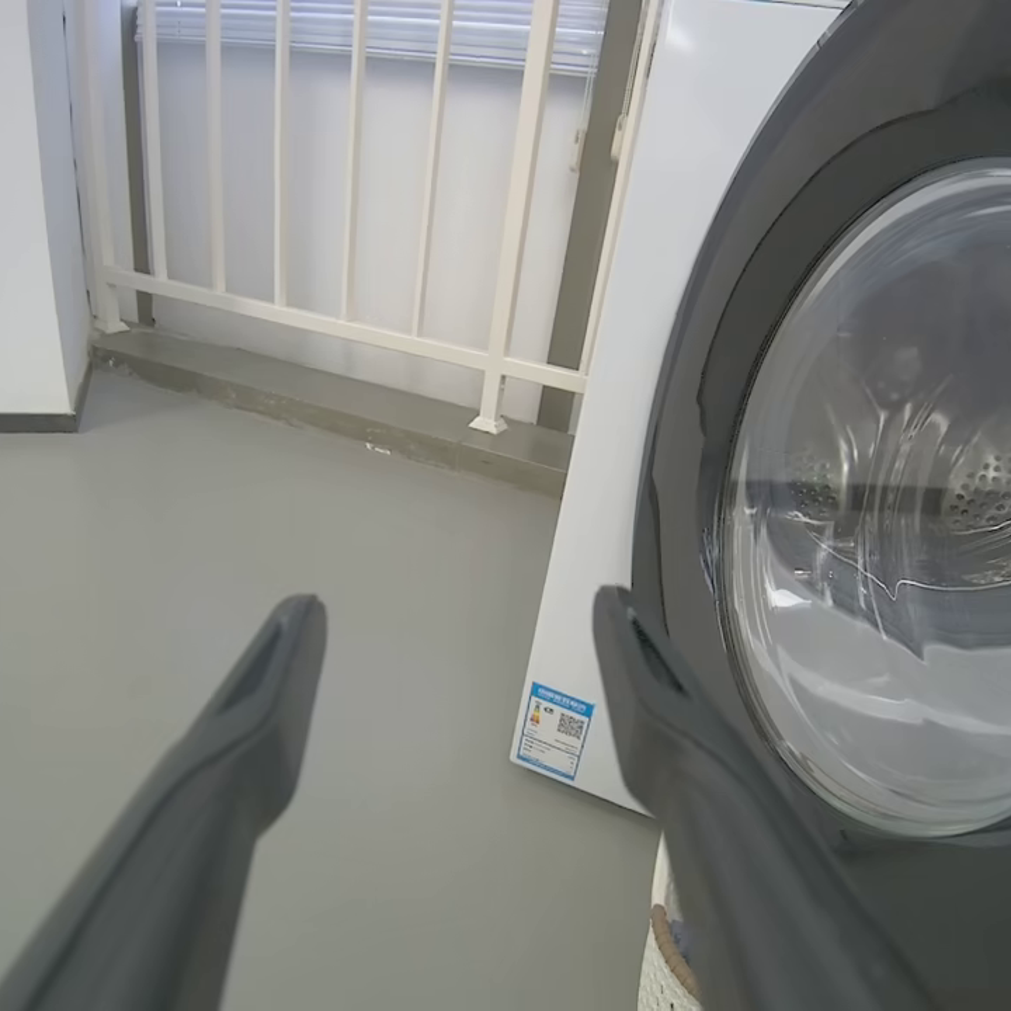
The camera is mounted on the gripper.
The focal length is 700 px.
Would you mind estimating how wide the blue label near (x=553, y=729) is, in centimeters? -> 6.5 centimeters.
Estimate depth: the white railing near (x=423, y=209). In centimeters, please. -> 132.3 centimeters.
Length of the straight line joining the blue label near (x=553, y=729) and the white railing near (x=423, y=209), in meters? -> 1.013 meters.
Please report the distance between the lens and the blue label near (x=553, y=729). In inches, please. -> 26.4 inches.
